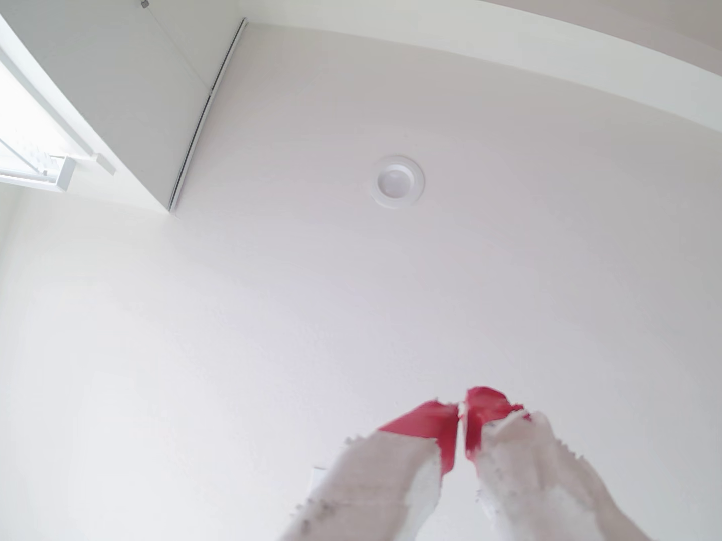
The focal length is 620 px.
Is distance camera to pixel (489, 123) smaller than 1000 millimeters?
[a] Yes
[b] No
a
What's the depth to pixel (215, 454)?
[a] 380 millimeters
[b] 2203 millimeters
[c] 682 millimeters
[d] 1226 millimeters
c
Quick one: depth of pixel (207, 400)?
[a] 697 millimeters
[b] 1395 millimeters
a
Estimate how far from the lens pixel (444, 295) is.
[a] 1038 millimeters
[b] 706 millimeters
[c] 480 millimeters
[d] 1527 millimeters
b
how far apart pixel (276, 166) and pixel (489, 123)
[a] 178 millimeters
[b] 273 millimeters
b
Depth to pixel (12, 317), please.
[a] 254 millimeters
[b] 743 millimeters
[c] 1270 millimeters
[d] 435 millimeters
b
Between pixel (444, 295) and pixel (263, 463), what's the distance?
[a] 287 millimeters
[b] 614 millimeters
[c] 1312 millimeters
a
